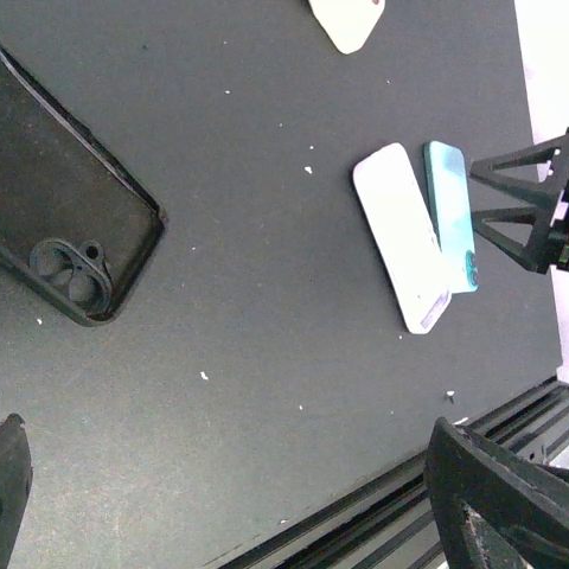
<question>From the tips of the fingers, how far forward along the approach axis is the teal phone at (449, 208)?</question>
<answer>0.37 m or so.</answer>
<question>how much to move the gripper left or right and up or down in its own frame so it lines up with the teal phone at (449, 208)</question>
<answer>Shift 0.21 m to the right and 0.05 m down.</answer>
